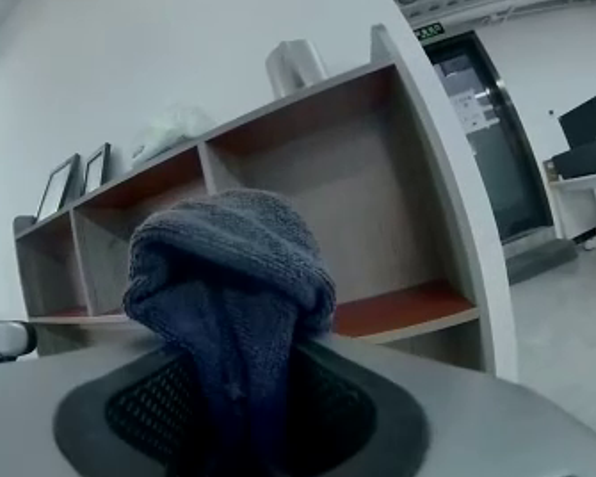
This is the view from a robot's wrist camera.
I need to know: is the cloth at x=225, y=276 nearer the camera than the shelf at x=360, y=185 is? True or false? true
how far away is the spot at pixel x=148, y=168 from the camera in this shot around 334 millimeters
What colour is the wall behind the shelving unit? White
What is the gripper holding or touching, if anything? A towel or cloth
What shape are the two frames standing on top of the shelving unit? The two frames are rectangular.
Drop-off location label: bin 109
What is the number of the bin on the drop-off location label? 109
